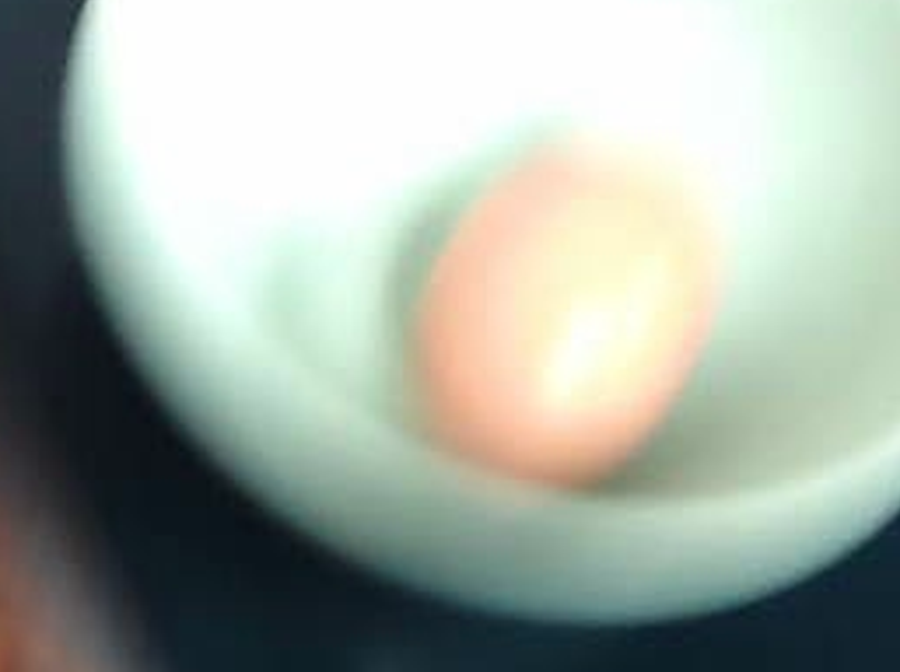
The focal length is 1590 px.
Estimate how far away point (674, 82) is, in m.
0.284
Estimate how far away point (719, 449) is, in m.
0.248
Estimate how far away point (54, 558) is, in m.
0.248
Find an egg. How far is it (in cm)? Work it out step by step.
Pixel: (569, 299)
Endpoints: (441, 250), (688, 373)
Span in pixels = √((688 - 441)² + (373 - 250)²) = 276 px
Actual span ≈ 4.7 cm
Depth = focal length · actual span / span in pixels = 1590 · 4.7 / 276 = 27.1 cm
